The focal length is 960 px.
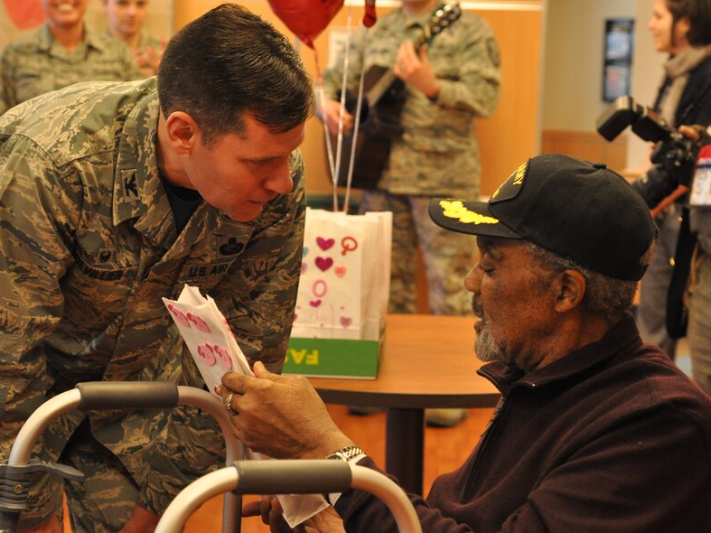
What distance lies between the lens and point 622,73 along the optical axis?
28.7 feet

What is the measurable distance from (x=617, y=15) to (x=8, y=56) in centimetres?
587

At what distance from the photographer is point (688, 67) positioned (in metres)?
3.64

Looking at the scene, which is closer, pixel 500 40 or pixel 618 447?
pixel 618 447

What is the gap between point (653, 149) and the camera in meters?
3.30

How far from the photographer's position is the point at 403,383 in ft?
7.20

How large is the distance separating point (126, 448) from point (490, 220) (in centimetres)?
87

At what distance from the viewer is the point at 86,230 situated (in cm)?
159

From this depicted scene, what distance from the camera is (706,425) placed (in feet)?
4.27

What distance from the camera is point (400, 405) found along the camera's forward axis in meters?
2.12

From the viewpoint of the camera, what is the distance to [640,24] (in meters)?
6.73

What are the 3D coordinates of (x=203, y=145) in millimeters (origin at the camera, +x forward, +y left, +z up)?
(1520, 241, 192)

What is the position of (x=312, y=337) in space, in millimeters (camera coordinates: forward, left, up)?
(2302, 104, -171)

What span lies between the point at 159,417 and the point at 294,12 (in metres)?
1.23

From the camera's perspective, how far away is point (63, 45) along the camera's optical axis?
15.6ft

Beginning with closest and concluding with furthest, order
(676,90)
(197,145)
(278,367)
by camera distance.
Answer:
(197,145) < (278,367) < (676,90)

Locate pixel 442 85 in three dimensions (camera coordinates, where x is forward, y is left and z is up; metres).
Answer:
(4.08, -0.37, 0.77)

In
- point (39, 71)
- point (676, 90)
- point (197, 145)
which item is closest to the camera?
point (197, 145)

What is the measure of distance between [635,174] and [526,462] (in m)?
5.15

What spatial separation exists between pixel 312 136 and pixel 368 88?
1.11m

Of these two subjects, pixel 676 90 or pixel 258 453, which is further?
pixel 676 90

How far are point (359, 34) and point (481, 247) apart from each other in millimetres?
3063

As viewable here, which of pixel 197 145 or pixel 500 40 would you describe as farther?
pixel 500 40
